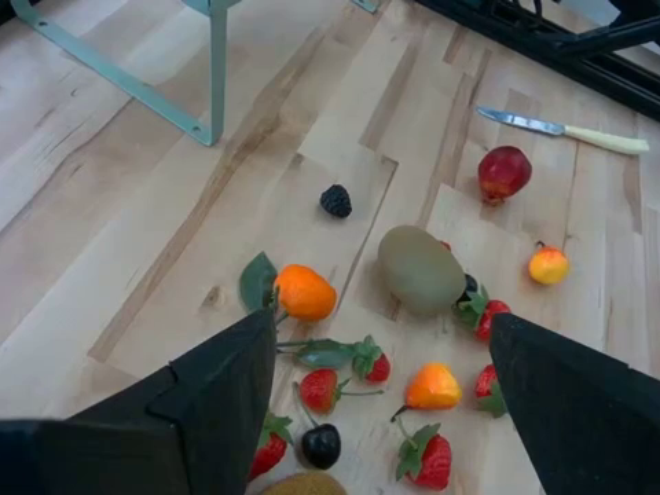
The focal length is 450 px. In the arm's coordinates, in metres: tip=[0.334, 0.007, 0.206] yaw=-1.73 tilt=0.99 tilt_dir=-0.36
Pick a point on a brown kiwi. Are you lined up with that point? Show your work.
Brown kiwi: pixel (421, 268)
Where the gripper would land if lowered straight down: (272, 460)
Offset right in the image ≈ 0.089 m
Offset up in the image ≈ 0.124 m
Image right, in the arm's axes = (cos(yaw), sin(yaw)) = (cos(-1.73), sin(-1.73)) = (-0.159, -0.987)
Image up, in the arm's axes = (-sin(yaw), cos(yaw)) = (0.987, -0.159)
Move = offset right · image right + offset up · image up = 0.089 · (-0.159, -0.987) + 0.124 · (0.987, -0.159) = (0.108, -0.108) m
Target = tip + move = (0.334, 0.007) + (0.108, -0.108) = (0.442, -0.101) m
Length of the move = √(0.108² + (-0.108)²) = 0.153 m
Lined up (within 0.02 m)? 0.153 ≥ 0.02, so no
